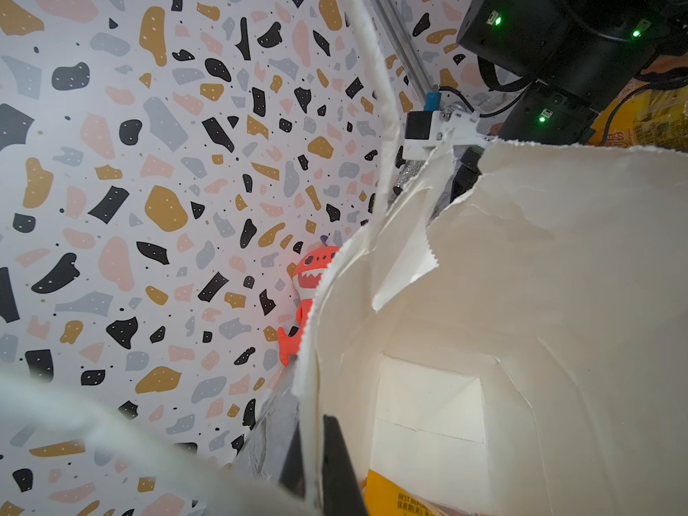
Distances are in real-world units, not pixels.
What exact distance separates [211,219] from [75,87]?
230 millimetres

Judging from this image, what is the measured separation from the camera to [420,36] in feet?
2.32

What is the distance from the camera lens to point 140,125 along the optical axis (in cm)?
41.5

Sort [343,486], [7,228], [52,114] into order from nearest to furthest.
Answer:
[343,486]
[7,228]
[52,114]

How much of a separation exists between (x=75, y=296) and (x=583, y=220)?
0.53 metres

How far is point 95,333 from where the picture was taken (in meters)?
0.38

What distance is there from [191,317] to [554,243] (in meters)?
0.49

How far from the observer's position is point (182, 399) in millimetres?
454

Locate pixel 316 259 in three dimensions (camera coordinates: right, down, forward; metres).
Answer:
(-0.055, 0.004, 0.534)

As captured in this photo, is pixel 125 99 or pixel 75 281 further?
pixel 125 99

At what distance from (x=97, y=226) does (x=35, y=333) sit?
0.15 metres

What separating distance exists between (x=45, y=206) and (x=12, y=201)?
3.0 cm

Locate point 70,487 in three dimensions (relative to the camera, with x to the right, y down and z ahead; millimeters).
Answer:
(-389, 303, 361)

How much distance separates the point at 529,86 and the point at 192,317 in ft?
1.67

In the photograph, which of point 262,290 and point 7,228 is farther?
point 262,290

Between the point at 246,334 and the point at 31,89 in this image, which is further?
the point at 246,334

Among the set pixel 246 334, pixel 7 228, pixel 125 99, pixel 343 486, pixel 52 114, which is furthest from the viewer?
pixel 246 334

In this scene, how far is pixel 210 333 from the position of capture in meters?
0.48

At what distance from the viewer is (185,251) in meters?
0.46

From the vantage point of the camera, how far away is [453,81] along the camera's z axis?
0.75 metres

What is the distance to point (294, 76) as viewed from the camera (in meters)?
0.57

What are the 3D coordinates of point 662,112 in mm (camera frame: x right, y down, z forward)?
(327, -140, 332)

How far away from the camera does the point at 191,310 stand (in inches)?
18.21
